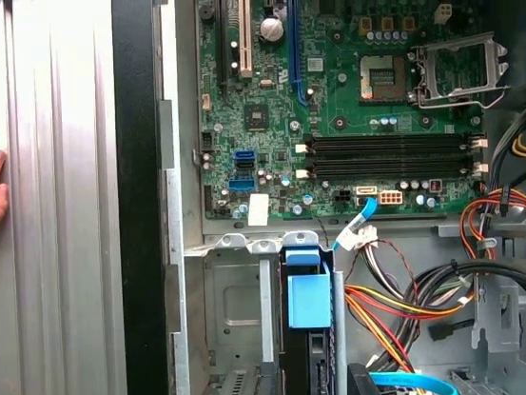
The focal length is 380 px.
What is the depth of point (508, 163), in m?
0.33
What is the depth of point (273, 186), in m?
0.32
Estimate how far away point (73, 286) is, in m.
0.34
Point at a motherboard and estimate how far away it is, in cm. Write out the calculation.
Pixel: (338, 104)
Edge pixels: (201, 109), (482, 109)
Span in the image = 482 - 201 = 281 px
True span ≈ 24.1 cm
Distance from the camera = focal length × true span / span in the image = 380 × 24.1 / 281 = 32.6 cm
